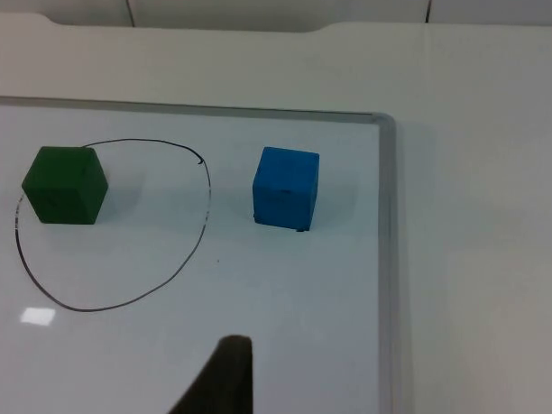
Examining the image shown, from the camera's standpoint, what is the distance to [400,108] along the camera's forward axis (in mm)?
604

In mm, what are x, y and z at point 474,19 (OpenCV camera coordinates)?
(260, -245, 735)

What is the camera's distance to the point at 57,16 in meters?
0.786

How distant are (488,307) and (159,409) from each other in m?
0.257

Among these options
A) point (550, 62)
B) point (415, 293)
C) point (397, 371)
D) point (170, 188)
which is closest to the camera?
point (397, 371)

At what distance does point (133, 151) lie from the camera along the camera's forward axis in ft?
1.837

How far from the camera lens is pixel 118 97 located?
0.627m

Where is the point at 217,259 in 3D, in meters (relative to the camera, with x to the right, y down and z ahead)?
(-0.049, 0.044, 0.463)

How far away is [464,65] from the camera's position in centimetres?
65.7

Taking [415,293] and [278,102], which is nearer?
[415,293]

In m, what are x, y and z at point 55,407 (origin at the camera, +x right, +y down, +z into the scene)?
(-0.152, 0.138, 0.377)

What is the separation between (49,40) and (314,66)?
0.341 m

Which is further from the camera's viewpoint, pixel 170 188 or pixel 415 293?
pixel 170 188

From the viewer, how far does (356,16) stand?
29.49 inches

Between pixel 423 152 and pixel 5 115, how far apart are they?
44.6 centimetres

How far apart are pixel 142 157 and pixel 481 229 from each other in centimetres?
32.7

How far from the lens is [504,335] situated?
1.342ft

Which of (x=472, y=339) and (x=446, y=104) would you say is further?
(x=446, y=104)

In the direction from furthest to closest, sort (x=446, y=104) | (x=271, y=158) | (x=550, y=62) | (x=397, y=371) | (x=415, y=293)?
(x=550, y=62) > (x=446, y=104) > (x=271, y=158) > (x=415, y=293) > (x=397, y=371)

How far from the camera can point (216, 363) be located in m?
0.101

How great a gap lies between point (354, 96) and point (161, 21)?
0.325m

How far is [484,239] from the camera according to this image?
0.474 metres

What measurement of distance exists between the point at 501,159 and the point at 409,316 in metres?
0.214
